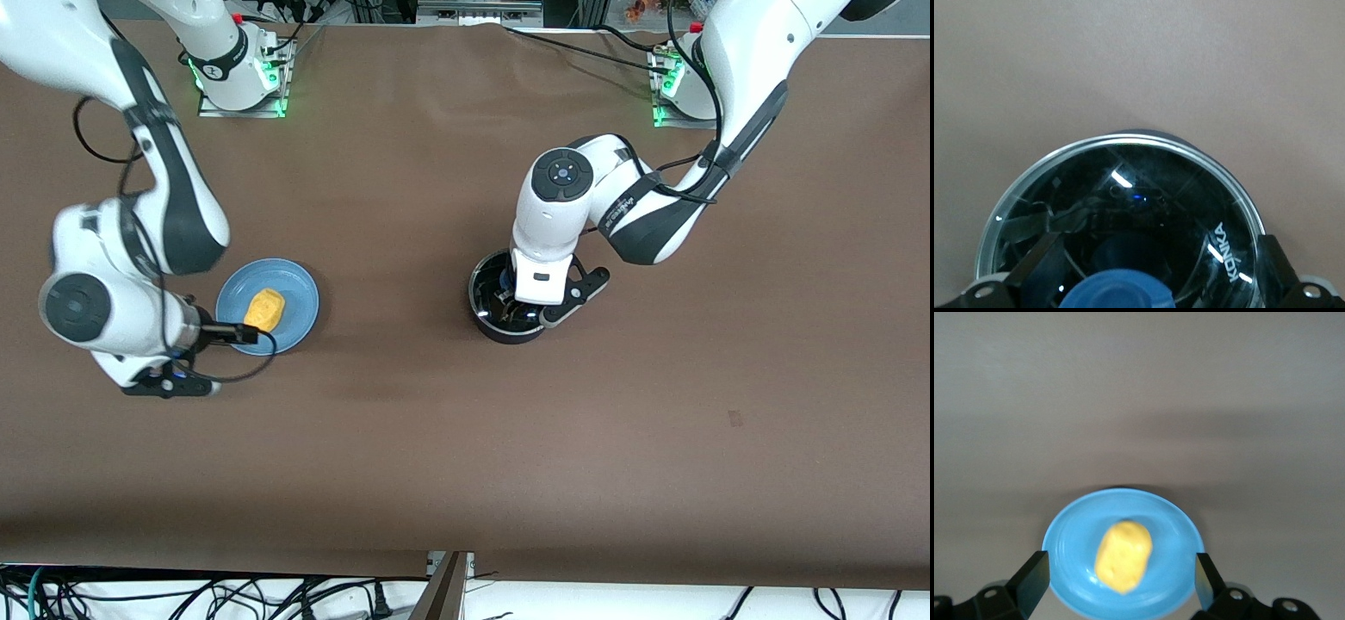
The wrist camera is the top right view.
What do the fingertips have to move, sideways, up/down and forward/back, to reach the blue knob at (1118, 301)?

left 21 millimeters, down 28 millimeters, back 3 millimeters

